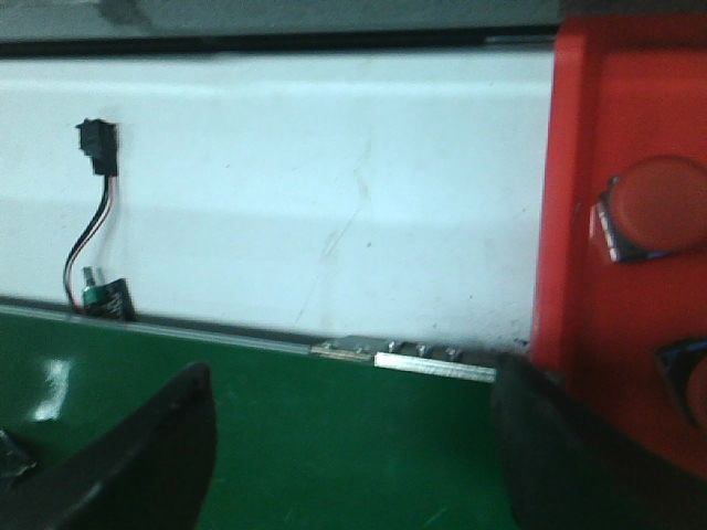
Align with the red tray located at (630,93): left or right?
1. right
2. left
1
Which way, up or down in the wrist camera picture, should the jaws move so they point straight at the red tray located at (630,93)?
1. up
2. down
1
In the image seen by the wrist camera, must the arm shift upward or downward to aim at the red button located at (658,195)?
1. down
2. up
2
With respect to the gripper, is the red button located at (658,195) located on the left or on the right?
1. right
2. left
1
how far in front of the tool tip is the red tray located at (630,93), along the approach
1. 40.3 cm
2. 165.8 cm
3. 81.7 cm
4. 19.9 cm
4
